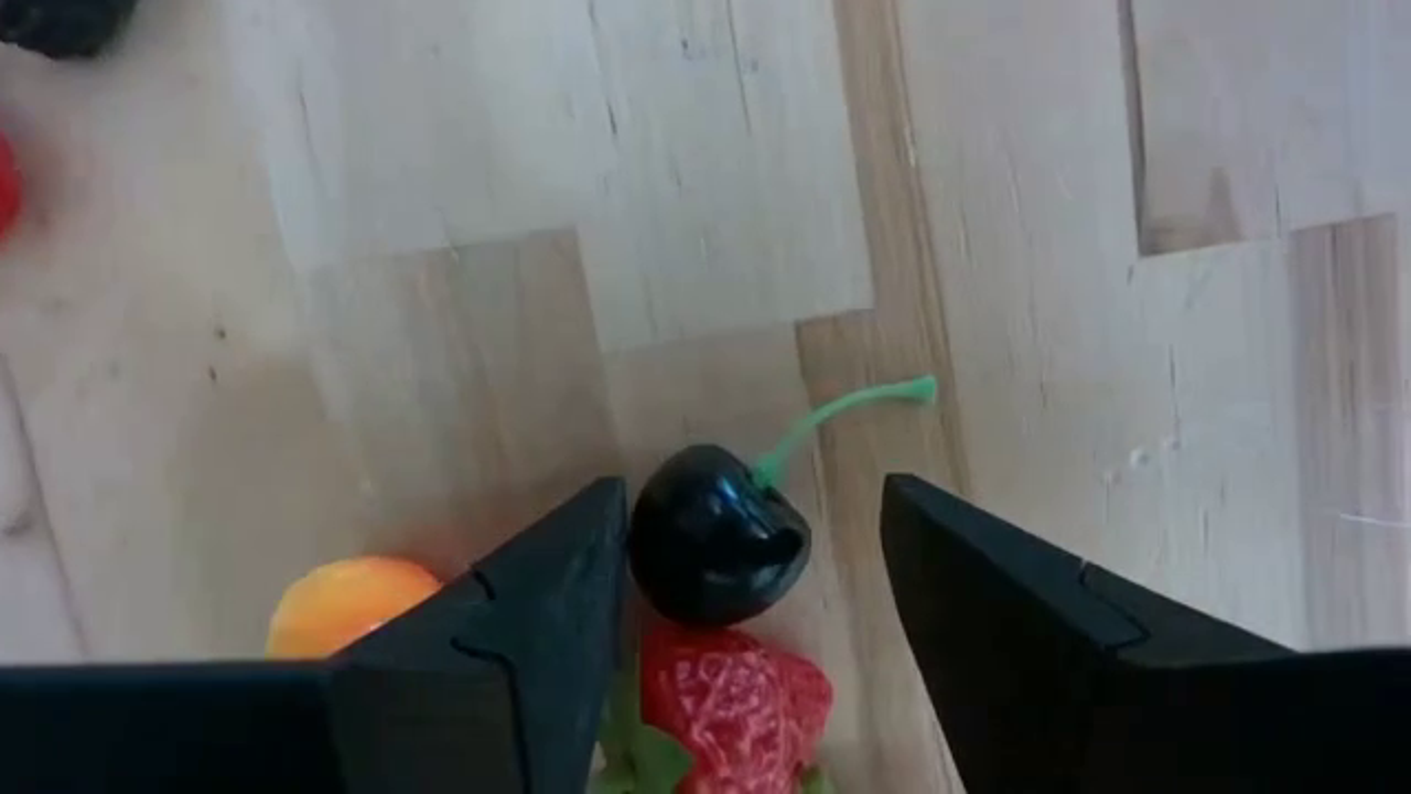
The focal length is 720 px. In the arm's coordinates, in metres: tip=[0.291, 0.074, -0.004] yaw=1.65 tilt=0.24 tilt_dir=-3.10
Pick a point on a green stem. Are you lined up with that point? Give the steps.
Green stem: at (841, 406)
Where the gripper would land: (772, 518)
Gap right in the image ~ 0.011 m
Gap up in the image ~ 0.016 m
Image right, in the arm's axes = (cos(yaw), sin(yaw)) = (cos(1.65), sin(1.65)) = (-0.079, 0.997)
Image up, in the arm's axes = (-sin(yaw), cos(yaw)) = (-0.997, -0.079)
Move = gap right * image right + gap up * image up = 0.011 * (-0.079, 0.997) + 0.016 * (-0.997, -0.079) = (-0.017, 0.010) m
Goal = tip + move = (0.291, 0.074) + (-0.017, 0.010) = (0.274, 0.084) m
Length of the move = sqrt((-0.017)**2 + 0.010**2) = 0.01972 m
Lined up (within 0.02 m)? 0.01972 < 0.02, so yes
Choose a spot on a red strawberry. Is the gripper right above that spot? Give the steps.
Red strawberry: at (739, 684)
Where the gripper would land: (772, 518)
Gap right in the image ~ -0.006 m
Gap up in the image ~ -0.023 m
Image right, in the arm's axes = (cos(yaw), sin(yaw)) = (cos(1.65), sin(1.65)) = (-0.079, 0.997)
Image up, in the arm's axes = (-sin(yaw), cos(yaw)) = (-0.997, -0.079)
Move = gap right * image right + gap up * image up = -0.006 * (-0.079, 0.997) + (-0.023) * (-0.997, -0.079) = (0.023, -0.004) m
Goal = tip + move = (0.291, 0.074) + (0.023, -0.004) = (0.314, 0.070) m
Length of the move = sqrt(0.023**2 + (-0.004)**2) = 0.023 m
Lined up (within 0.02 m)? 0.023 >= 0.02, so no
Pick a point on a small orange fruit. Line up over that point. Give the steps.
Small orange fruit: at (351, 601)
Where the gripper would land: (772, 518)
Gap right in the image ~ -0.060 m
Gap up in the image ~ -0.009 m
Image right, in the arm's axes = (cos(yaw), sin(yaw)) = (cos(1.65), sin(1.65)) = (-0.079, 0.997)
Image up, in the arm's axes = (-sin(yaw), cos(yaw)) = (-0.997, -0.079)
Move = gap right * image right + gap up * image up = -0.060 * (-0.079, 0.997) + (-0.009) * (-0.997, -0.079) = (0.014, -0.059) m
Goal = tip + move = (0.291, 0.074) + (0.014, -0.059) = (0.305, 0.015) m
Length of the move = sqrt(0.014**2 + (-0.059)**2) = 0.061 m
Already lined up (within 0.02 m)? 0.061 >= 0.02, so no
